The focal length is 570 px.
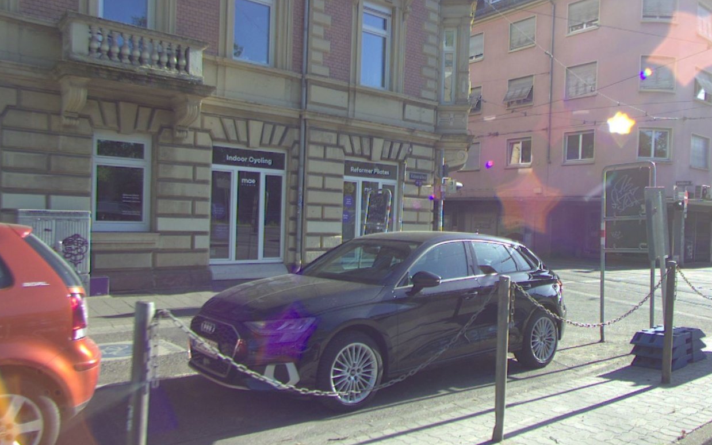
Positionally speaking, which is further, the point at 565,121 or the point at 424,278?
the point at 565,121

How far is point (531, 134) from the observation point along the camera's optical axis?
1180 inches

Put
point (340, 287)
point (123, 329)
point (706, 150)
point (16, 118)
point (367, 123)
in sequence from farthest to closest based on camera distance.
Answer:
point (706, 150) > point (367, 123) > point (16, 118) > point (123, 329) > point (340, 287)

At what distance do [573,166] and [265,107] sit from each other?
19558 millimetres

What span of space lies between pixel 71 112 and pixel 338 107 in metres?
6.02

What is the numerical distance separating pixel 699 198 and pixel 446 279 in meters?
24.2

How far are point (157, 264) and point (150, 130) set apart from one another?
258 centimetres

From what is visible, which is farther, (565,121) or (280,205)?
(565,121)

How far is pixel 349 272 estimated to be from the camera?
5.38 m

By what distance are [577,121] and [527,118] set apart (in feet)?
9.79

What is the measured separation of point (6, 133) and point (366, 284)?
8.17 metres

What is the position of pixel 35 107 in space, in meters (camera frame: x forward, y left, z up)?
(10.21, 5.67, 1.96)

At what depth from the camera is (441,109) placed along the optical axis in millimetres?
16348

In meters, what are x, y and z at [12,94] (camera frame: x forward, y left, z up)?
(9.96, 5.92, 2.14)

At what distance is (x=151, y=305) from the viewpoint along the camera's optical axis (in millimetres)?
9768

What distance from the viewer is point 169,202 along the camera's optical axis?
11.7m

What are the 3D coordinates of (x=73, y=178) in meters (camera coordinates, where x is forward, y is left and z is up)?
(10.60, 5.19, 0.78)

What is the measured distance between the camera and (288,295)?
15.0 feet

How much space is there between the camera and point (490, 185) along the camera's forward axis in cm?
3201

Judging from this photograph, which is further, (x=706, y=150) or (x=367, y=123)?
(x=706, y=150)

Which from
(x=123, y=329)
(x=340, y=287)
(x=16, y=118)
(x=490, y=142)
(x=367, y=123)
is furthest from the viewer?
(x=490, y=142)

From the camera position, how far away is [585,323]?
352 inches

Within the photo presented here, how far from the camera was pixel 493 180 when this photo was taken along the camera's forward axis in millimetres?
31863
